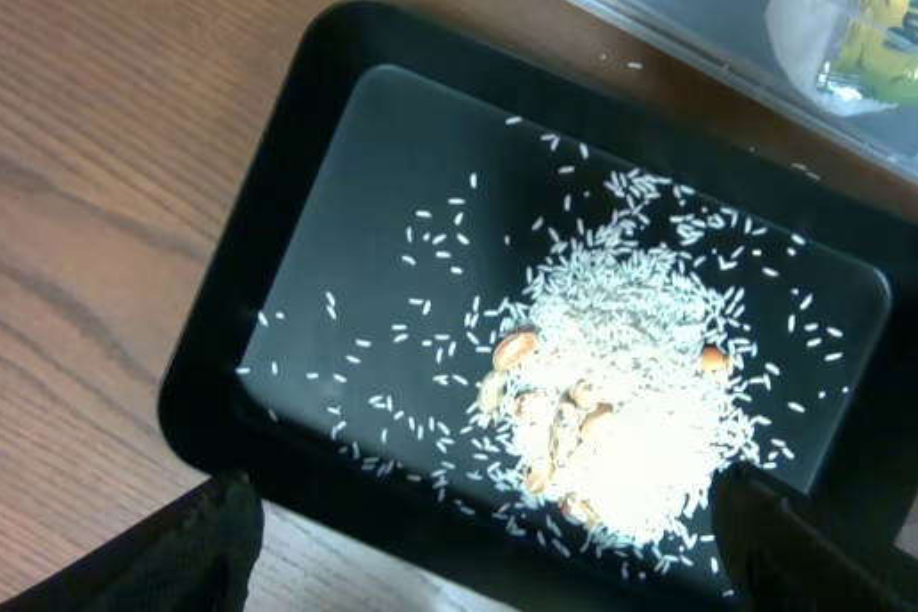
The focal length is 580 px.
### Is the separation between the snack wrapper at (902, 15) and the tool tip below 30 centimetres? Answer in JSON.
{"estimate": true}

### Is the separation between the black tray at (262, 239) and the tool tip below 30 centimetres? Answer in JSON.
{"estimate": true}

